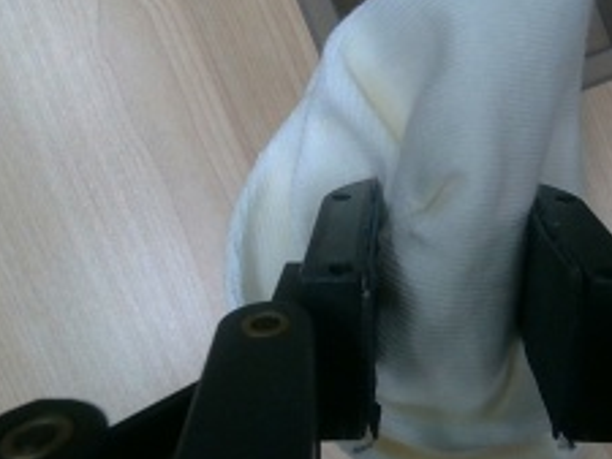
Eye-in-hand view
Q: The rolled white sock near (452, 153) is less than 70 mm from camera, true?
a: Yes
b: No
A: b
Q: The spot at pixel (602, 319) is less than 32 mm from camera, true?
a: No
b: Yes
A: a
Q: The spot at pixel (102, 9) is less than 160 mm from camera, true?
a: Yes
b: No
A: b
